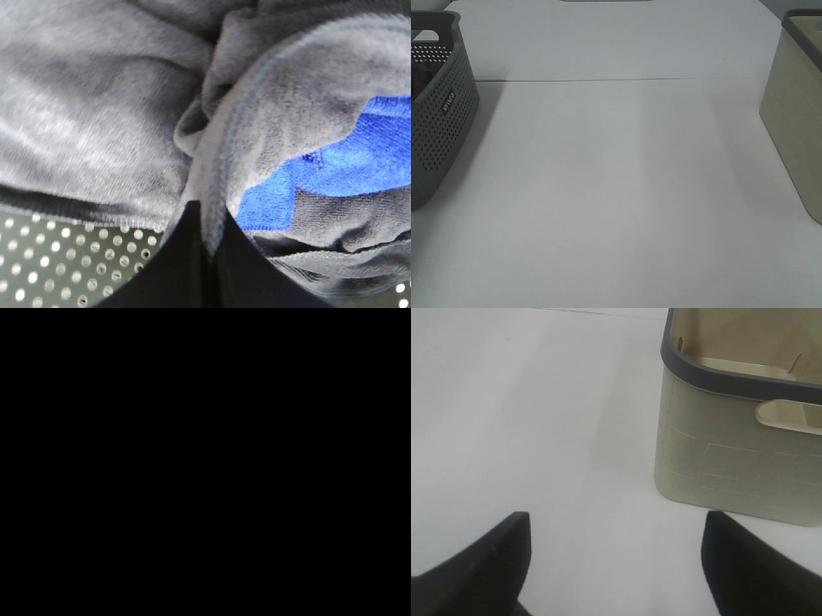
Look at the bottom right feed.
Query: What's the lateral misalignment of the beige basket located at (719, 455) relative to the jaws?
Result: Right by 10.1 cm.
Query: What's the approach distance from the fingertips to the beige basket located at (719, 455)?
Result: ~18.0 cm.
